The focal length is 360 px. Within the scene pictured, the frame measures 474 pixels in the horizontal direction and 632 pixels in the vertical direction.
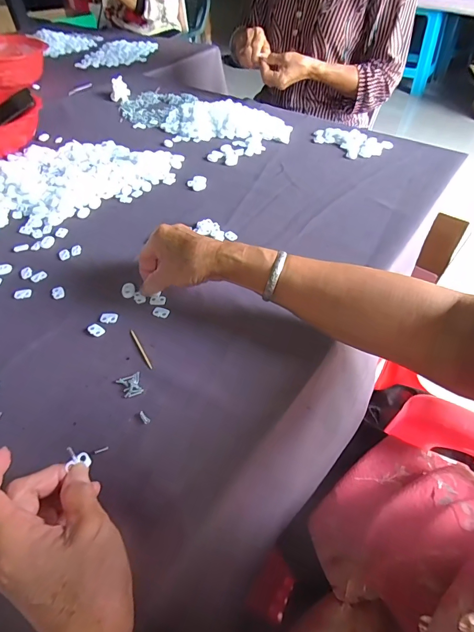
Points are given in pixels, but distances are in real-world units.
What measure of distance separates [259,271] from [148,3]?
1566 millimetres

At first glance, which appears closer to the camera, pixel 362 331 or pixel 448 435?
pixel 362 331

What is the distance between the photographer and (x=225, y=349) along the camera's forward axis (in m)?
0.39

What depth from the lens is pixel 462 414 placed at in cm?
36.3

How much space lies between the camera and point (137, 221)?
1.852 ft

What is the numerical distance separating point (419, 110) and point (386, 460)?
2597 millimetres

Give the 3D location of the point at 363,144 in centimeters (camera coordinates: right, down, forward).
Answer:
(24.9, -33.9, 71.5)

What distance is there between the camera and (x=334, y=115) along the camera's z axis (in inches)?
38.01

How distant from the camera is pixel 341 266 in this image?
0.35 metres

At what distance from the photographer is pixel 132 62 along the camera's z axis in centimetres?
118.6

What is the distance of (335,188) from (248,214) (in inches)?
6.43

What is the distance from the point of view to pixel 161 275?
0.41m

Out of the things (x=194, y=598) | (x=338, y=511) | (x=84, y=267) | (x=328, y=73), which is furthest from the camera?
(x=328, y=73)

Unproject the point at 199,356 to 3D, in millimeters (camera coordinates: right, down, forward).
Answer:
(-39, 42, 381)

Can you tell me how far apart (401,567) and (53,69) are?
148.0 cm

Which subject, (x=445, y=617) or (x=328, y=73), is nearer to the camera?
(x=445, y=617)

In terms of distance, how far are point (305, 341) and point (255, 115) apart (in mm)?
608

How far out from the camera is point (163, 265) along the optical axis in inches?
15.84

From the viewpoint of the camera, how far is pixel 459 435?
36.2cm

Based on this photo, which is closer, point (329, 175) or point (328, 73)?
point (329, 175)

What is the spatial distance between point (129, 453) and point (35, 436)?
0.09 m

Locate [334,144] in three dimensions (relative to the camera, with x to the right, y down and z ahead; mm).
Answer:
(196, -346, 729)

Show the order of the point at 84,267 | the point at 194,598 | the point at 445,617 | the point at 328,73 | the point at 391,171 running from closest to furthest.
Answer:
the point at 445,617 → the point at 194,598 → the point at 84,267 → the point at 391,171 → the point at 328,73
